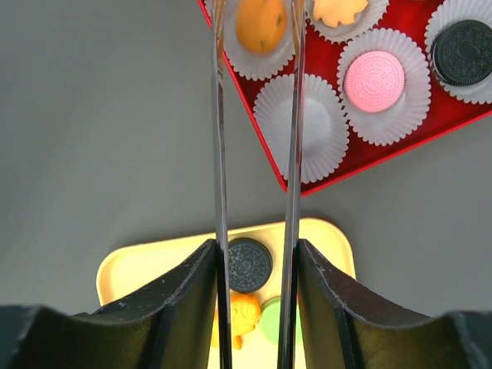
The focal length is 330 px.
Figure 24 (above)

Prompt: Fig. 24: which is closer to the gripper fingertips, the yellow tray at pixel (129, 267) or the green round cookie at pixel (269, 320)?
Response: The green round cookie

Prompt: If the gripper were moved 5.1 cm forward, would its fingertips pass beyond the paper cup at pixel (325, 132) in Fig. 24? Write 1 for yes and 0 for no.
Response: 0

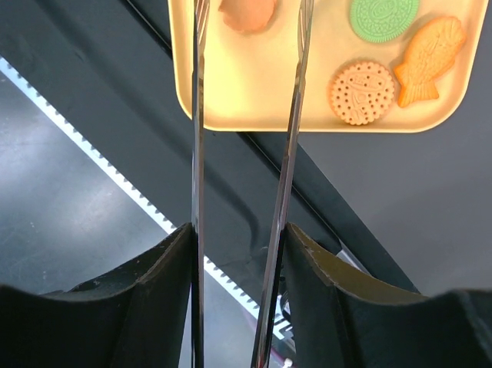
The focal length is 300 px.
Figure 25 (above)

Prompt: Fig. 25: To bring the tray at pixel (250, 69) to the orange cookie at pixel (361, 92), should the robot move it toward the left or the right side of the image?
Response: Right

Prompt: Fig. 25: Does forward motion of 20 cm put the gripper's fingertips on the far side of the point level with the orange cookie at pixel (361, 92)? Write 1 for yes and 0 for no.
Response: 1

